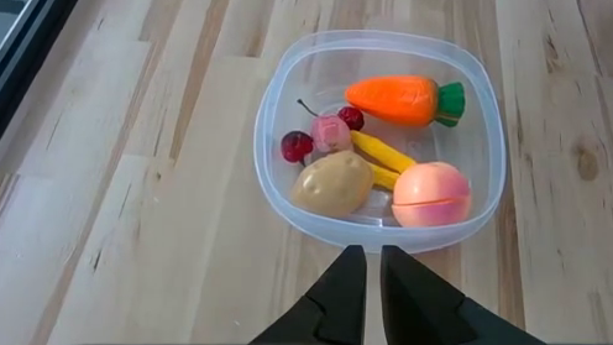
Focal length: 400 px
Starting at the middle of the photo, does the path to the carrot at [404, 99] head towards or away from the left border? away from
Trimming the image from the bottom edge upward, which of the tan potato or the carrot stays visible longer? the carrot
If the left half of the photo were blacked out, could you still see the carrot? yes
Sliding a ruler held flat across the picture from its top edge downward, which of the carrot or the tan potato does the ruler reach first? the carrot
